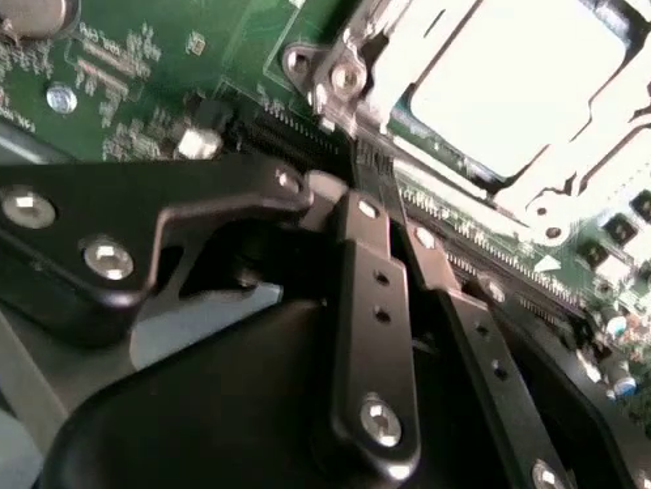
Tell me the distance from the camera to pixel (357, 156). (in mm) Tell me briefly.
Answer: Roughly 144 millimeters.
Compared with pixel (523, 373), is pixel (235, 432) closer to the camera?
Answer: Yes.
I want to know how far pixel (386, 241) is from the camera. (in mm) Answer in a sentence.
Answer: Its depth is about 116 millimeters.
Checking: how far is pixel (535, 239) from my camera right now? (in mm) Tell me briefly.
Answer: Around 168 millimeters.
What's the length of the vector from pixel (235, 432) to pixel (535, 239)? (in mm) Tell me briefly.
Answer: Estimated: 132 millimeters.
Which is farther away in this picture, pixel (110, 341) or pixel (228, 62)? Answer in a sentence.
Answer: Pixel (228, 62) is farther.
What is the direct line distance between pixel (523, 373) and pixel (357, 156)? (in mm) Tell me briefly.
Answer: About 70 millimeters apart.
